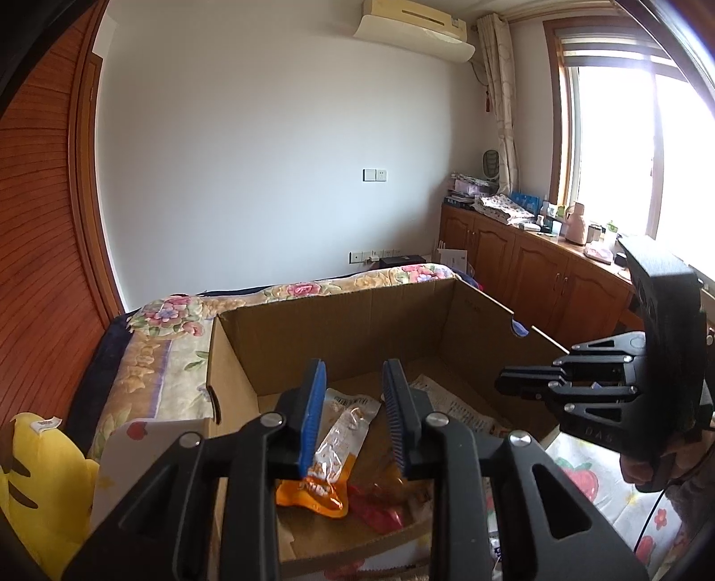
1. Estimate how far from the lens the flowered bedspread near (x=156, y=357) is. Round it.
~0.6 meters
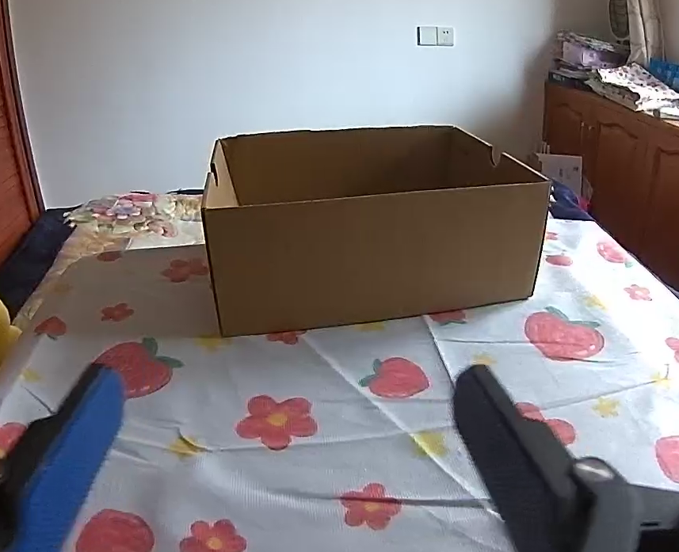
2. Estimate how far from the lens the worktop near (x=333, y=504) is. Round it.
~0.3 meters
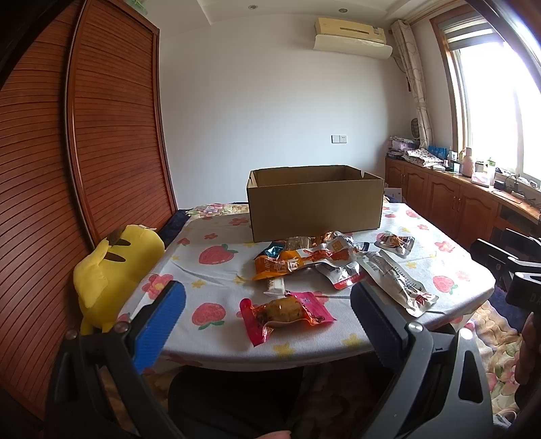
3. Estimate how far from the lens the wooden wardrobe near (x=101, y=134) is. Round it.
~0.6 meters
